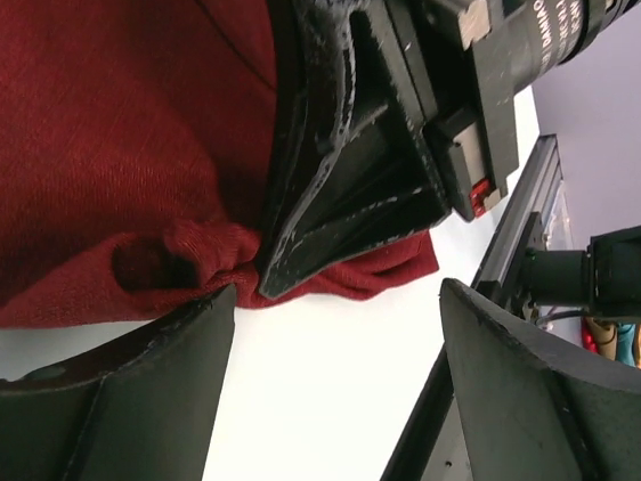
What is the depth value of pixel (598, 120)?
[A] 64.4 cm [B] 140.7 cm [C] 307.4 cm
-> A
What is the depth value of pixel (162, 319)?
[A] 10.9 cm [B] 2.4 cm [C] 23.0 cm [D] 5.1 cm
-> A
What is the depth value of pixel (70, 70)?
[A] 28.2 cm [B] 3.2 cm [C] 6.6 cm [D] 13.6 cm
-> D
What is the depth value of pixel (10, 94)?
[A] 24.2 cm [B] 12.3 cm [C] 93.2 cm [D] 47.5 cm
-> B
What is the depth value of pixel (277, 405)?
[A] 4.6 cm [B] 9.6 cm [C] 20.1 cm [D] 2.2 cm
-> C
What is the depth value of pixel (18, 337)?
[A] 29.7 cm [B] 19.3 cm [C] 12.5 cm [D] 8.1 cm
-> C
